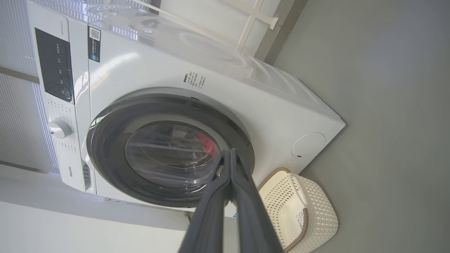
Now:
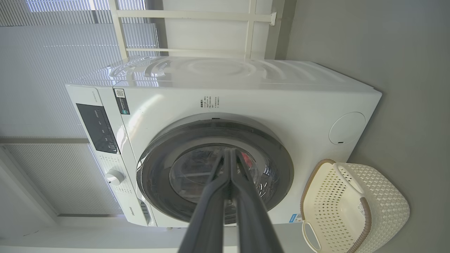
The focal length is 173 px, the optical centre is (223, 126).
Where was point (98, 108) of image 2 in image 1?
[62, 43]
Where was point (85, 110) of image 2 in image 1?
[45, 40]
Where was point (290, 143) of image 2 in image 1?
[256, 144]
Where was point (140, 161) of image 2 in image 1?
[96, 119]
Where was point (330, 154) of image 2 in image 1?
[287, 164]
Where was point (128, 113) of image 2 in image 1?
[97, 60]
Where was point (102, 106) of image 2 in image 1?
[68, 43]
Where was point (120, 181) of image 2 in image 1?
[65, 135]
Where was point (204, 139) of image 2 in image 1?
[176, 115]
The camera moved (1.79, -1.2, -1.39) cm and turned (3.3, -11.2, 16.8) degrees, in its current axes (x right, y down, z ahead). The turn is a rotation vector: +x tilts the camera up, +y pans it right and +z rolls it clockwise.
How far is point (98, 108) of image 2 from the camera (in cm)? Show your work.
Match in image 1: (62, 43)
Lens distortion: too large to triangulate
Estimated depth ≈ 40.1 cm
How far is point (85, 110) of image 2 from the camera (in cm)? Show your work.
Match in image 1: (45, 40)
Lens distortion: too large to triangulate
Estimated depth ≈ 40.1 cm
